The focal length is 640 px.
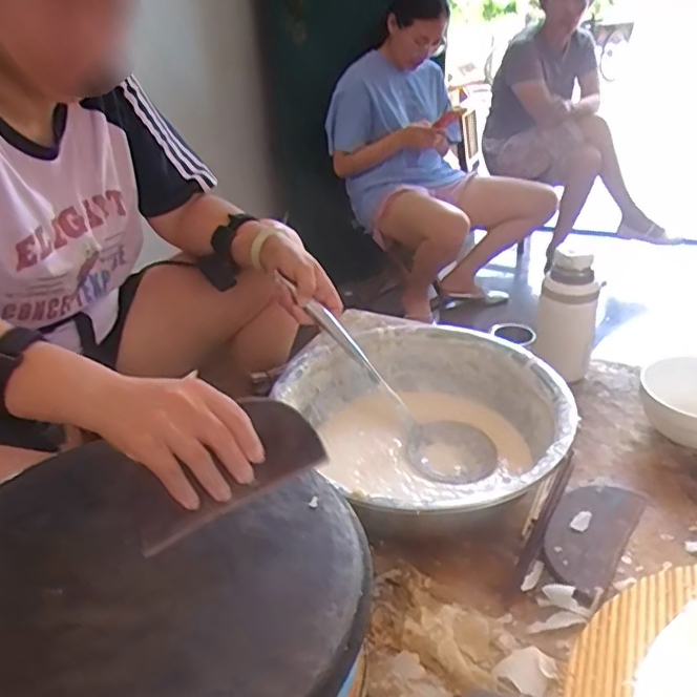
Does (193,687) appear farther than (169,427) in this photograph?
No

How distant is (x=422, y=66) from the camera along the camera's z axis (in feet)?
6.62

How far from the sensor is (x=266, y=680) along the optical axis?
428mm

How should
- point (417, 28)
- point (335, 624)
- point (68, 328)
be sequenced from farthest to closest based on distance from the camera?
1. point (417, 28)
2. point (68, 328)
3. point (335, 624)

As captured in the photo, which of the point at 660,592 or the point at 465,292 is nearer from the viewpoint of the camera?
the point at 660,592

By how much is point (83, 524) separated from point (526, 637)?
0.43 metres

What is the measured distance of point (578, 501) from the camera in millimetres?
761

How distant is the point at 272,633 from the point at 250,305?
63.1 centimetres

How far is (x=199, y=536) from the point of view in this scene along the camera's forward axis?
0.53 metres

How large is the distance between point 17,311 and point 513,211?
1.69 metres

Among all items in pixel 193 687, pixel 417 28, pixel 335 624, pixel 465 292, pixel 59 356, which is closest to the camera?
pixel 193 687

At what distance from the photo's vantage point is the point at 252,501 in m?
0.56

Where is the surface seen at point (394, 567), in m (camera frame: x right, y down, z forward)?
(0.050, 0.238, 0.695)

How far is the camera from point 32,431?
580mm

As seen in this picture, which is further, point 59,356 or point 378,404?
point 378,404

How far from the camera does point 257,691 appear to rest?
1.383 feet

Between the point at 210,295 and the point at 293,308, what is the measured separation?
191 millimetres

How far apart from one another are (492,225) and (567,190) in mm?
500

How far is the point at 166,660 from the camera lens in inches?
17.27

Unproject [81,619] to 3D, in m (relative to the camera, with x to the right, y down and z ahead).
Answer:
(-0.198, 0.201, 0.473)

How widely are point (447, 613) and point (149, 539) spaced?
298 mm

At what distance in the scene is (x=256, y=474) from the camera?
0.55 m

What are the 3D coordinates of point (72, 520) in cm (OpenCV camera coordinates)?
(-24.3, 15.2, 56.5)
